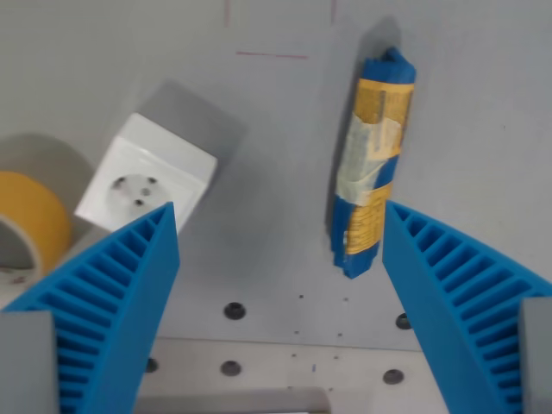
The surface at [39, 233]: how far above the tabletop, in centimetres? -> Around 3.8 cm.
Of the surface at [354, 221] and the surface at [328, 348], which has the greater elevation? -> The surface at [354, 221].
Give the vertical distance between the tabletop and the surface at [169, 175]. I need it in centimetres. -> Around 4.9 cm.
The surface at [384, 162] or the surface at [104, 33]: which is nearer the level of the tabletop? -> The surface at [104, 33].
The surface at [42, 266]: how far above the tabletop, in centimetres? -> Around 4.6 cm.
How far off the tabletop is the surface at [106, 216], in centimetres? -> Around 4.6 cm.
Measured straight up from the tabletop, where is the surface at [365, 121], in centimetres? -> Around 2.7 cm.
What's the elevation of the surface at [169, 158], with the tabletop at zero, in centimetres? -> Around 3.9 cm.
